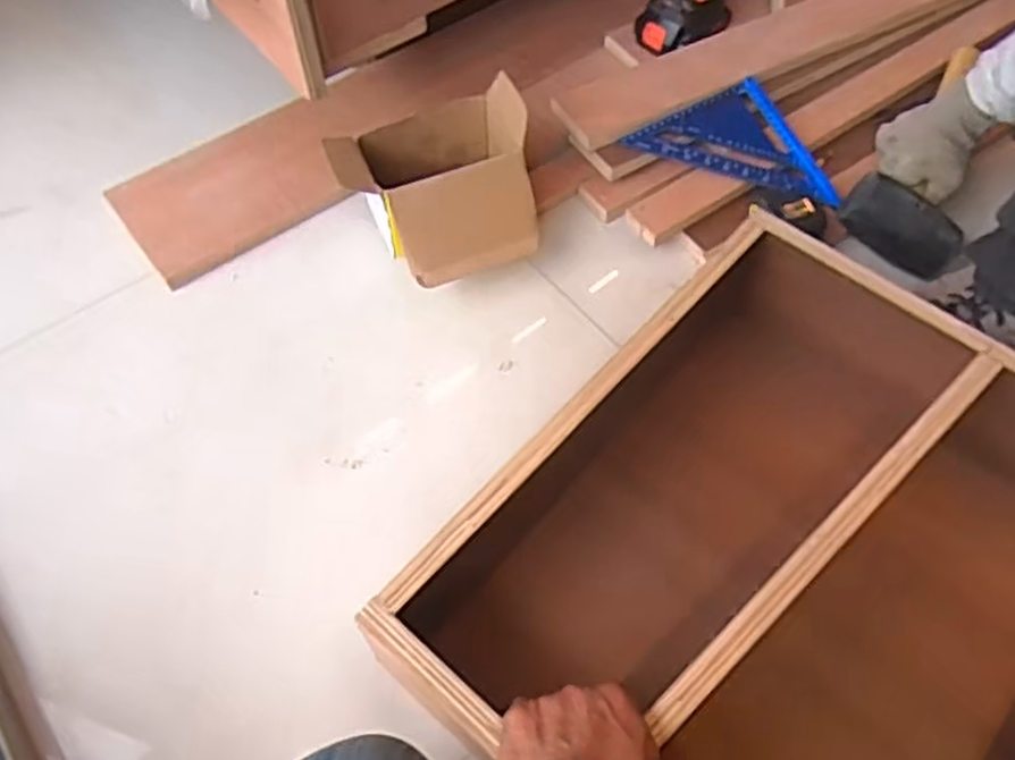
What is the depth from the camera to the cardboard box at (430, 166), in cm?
85.2
